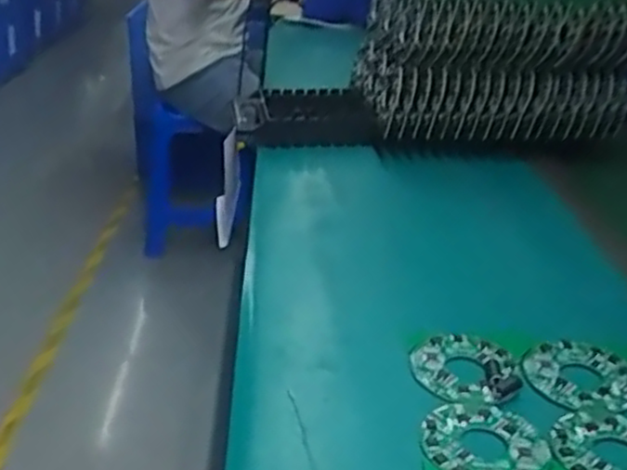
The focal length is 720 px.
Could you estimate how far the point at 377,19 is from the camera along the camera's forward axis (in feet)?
2.841

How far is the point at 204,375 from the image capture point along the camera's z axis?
2022mm

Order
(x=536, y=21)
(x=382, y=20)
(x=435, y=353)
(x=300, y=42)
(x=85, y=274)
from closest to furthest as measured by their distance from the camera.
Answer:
(x=435, y=353) → (x=536, y=21) → (x=382, y=20) → (x=300, y=42) → (x=85, y=274)

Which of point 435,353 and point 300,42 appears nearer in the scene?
point 435,353

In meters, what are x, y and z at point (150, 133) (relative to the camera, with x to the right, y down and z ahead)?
(-0.466, -0.291, 2.043)

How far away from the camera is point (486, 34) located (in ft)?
2.438

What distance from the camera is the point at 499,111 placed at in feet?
2.486

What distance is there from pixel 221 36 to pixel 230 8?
0.375 feet

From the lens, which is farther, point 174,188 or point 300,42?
point 174,188

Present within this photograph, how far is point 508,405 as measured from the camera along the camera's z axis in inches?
16.73

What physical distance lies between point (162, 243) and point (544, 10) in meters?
1.630

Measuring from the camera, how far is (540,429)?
407 millimetres

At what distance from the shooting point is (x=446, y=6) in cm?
71.7

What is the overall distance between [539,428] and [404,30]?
0.482m

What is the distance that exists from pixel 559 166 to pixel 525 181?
0.277ft

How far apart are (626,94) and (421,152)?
219mm

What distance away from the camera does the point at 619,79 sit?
0.751m

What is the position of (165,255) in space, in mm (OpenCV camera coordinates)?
(-454, 64, 2176)

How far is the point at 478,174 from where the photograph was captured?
0.760m

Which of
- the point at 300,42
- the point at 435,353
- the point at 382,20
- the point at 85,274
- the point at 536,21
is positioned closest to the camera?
the point at 435,353

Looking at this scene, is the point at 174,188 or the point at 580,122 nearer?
the point at 580,122

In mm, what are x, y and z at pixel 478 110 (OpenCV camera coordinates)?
(172, -130, 759)
